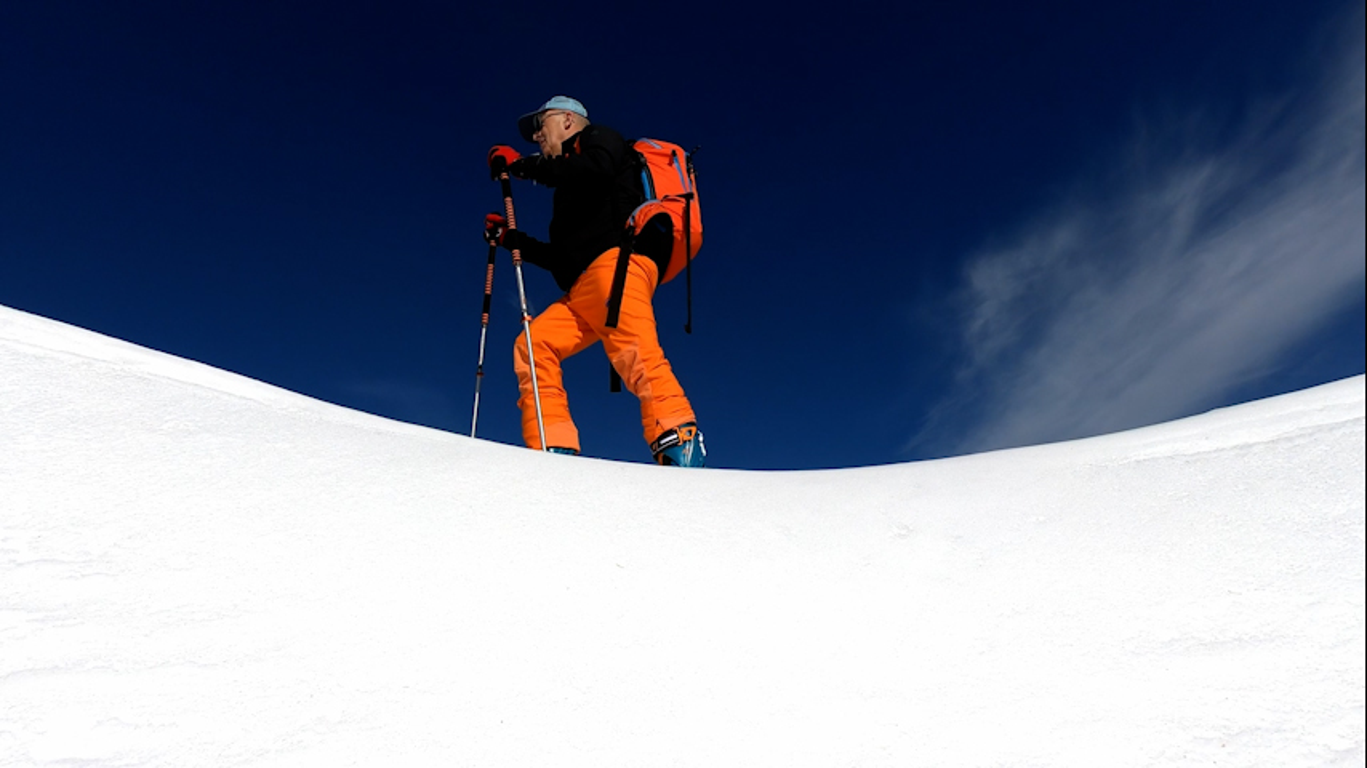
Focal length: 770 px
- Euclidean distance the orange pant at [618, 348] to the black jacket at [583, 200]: 0.75 metres
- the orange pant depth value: 3.25 metres
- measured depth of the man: 3.36 metres
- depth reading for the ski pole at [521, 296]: 3.60 metres
